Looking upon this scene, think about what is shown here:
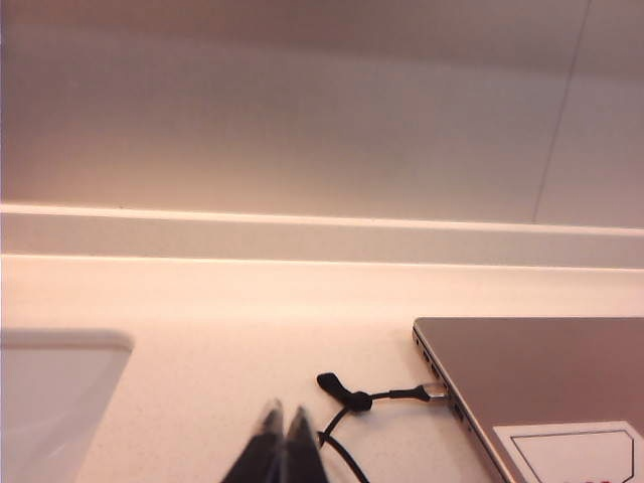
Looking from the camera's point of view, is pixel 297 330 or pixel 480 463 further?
pixel 297 330

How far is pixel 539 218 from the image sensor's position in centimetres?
57.9

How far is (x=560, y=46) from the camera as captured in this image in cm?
50.2

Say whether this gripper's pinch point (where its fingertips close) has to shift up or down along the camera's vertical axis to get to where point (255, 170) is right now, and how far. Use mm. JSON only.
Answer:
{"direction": "up", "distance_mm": 118}

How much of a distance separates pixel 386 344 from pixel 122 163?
0.332 m

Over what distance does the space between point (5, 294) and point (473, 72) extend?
20.25 inches

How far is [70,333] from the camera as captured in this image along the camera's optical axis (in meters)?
0.372

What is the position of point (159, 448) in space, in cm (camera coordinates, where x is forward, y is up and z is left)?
(26.6, -11.9, 9.9)

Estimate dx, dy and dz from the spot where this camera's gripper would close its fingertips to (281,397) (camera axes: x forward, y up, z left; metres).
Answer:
(0.221, -0.069, 0.025)

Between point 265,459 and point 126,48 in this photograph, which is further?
point 126,48

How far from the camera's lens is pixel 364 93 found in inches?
19.34

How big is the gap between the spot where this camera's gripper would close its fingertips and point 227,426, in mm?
214

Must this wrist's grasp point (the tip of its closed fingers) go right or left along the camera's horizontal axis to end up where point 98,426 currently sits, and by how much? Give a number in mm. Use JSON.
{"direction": "left", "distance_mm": 136}

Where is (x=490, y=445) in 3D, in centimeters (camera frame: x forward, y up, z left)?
(26.1, -11.5, -9.1)

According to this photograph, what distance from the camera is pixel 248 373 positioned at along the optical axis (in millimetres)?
337

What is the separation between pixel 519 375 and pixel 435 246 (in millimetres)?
248

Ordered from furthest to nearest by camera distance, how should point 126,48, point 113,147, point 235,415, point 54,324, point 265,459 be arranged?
point 113,147
point 126,48
point 54,324
point 235,415
point 265,459

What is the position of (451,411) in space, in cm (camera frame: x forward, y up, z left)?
(31.7, -11.6, -8.3)

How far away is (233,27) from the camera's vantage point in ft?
1.479

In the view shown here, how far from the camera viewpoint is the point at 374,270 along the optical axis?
53.6cm

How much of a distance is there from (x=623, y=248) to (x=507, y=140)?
222mm

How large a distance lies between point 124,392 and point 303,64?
0.347 m

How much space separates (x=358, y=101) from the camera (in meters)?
0.494

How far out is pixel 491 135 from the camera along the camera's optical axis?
0.529 metres

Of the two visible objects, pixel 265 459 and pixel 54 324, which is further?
pixel 54 324

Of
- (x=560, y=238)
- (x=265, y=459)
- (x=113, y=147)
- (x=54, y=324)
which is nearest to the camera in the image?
(x=265, y=459)

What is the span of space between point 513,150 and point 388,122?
0.156 m
